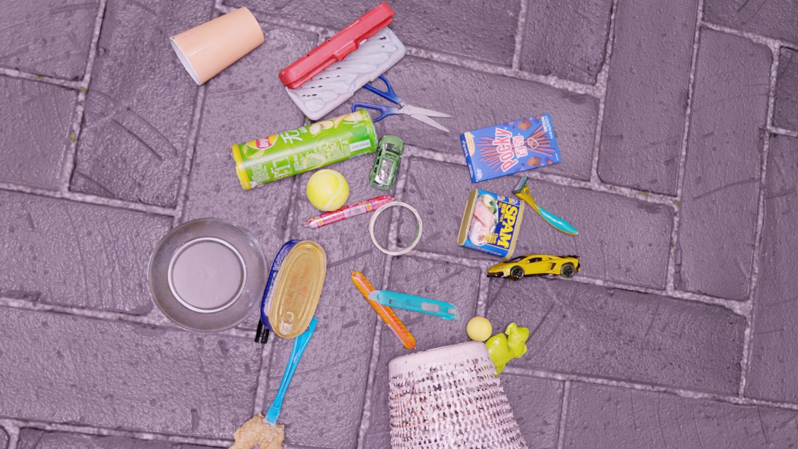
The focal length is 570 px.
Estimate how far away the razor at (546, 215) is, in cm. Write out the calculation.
Edge pixels: (522, 177), (576, 235)
Physical span parallel to the image plane ≈ 13.3 cm
Span in the image = √((576 − 522)² + (235 − 177)²) = 79 px
Distance = focal length × physical span / span in the image = 570 × 13.3 / 79 = 96.0 cm
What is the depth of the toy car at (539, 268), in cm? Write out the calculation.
Edge pixels: (487, 270), (580, 265)
Physical span parallel to the image plane ≈ 15.1 cm
Span in the image = √((580 − 487)² + (270 − 265)²) = 93 px
Distance = focal length × physical span / span in the image = 570 × 15.1 / 93 = 92.5 cm
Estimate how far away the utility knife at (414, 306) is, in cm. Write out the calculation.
Edge pixels: (368, 294), (460, 314)
Physical span parallel to the image plane ≈ 15.0 cm
Span in the image = √((460 − 368)² + (314 − 294)²) = 94 px
Distance = focal length × physical span / span in the image = 570 × 15.0 / 94 = 91.0 cm
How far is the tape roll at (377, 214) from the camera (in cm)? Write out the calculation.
Edge pixels: (395, 201), (395, 255)
Physical span parallel to the image plane ≈ 8.8 cm
Span in the image = 255 − 201 = 54 px
Distance = focal length × physical span / span in the image = 570 × 8.8 / 54 = 92.9 cm
